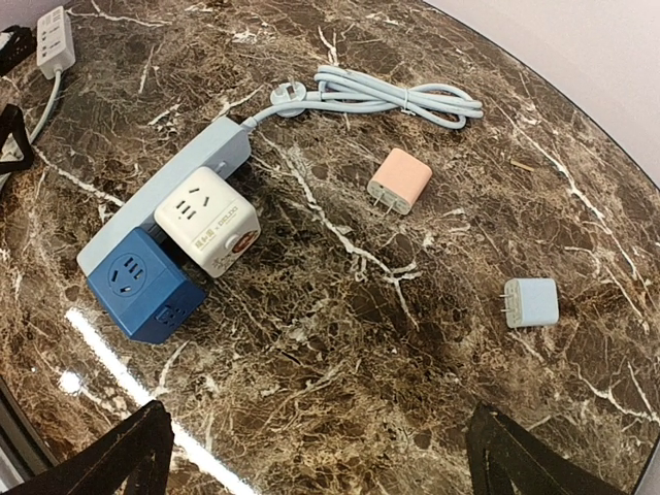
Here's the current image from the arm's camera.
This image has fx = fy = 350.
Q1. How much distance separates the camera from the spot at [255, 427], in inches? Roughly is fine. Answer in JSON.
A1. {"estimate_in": 10}

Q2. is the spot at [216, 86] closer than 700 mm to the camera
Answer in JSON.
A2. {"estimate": true}

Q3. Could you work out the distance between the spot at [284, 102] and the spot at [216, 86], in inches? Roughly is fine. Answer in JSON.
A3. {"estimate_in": 4}

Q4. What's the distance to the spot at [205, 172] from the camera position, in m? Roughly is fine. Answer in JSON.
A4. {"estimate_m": 0.25}

